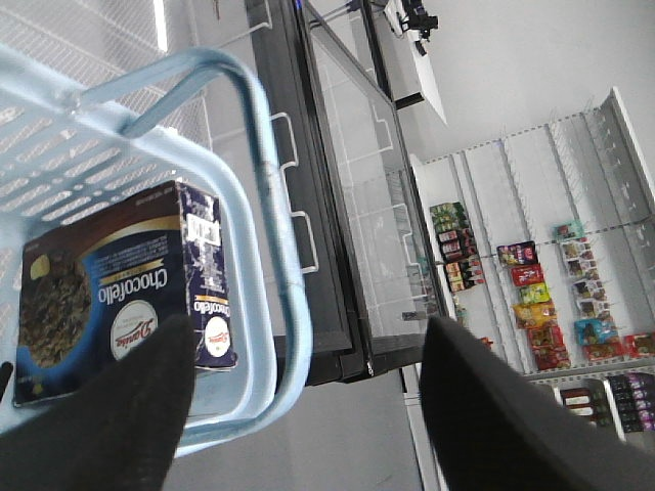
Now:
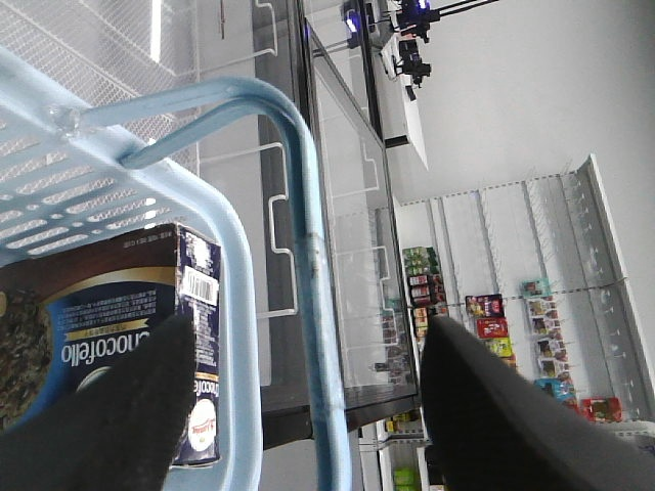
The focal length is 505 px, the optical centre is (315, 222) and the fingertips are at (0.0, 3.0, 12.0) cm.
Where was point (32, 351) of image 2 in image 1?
[74, 297]
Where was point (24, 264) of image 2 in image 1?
[58, 230]
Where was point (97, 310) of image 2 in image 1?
[122, 257]
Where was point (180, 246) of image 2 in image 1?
[181, 197]
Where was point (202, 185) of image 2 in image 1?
[195, 148]
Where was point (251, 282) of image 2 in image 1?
[252, 228]
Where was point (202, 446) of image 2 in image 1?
[218, 353]
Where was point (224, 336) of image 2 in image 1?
[232, 271]
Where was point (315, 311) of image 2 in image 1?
[272, 218]
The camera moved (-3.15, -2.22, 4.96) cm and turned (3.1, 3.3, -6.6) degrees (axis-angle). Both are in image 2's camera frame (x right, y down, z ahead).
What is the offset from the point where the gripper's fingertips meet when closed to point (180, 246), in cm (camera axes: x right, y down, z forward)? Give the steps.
Match in image 1: (181, 197)
Lens distortion: small
Corrected for the turn = (181, 197) rotated by (-3.1, -3.3, 6.6) degrees = (152, 207)
Disparity in y = 207 - 246 = -39 px
Pixels from centre = 207 - 222 = -15 px
Depth = (focal length × move down - pixels from centre × move ahead) / disparity = (505 × (-2.22) - (-15) × 4.96) / (-39) = (-1121.1 - (-74.4)) / (-39) = -1046.7 / (-39) = 26.8 cm
Right of the camera = (x - centre x) × depth / focal length = (180 - 315) × 26.8 / 505 = -7.2 cm
Down from the camera = (y - centre y) × depth / focal length = (246 - 222) × 26.8 / 505 = 1.3 cm
From the fingertips = (right, down, depth) - fingertips = (-7.2, 1.3, 26.8) - (0.0, 3.0, 12.0) = (-7.2, -1.7, 14.8) cm
Is that point where the fingertips would close? no
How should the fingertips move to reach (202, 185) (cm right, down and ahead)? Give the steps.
Match in image 1: (195, 148)
Lens distortion: small
Corrected for the turn = (195, 148) rotated by (-3.1, -3.3, 6.6) degrees = (173, 160)
Disparity in x = 173 - 202 = -29 px
Pixels from centre = 173 - 315 = -142 px
Depth = (focal length × move right - pixels from centre × move ahead) / disparity = (505 × (-3.15) - (-142) × 4.96) / (-29) = (-1590.75 - (-704.32)) / (-29) = -886.43 / (-29) = 30.6 cm
Right of the camera = (x - centre x) × depth / focal length = (202 - 315) × 30.6 / 505 = -6.8 cm
Down from the camera = (y - centre y) × depth / focal length = (185 - 222) × 30.6 / 505 = -2.2 cm
From the fingertips = (right, down, depth) - fingertips = (-6.8, -2.2, 30.6) - (0.0, 3.0, 12.0) = (-6.8, -5.2, 18.6) cm
Is that point where the fingertips would close? no
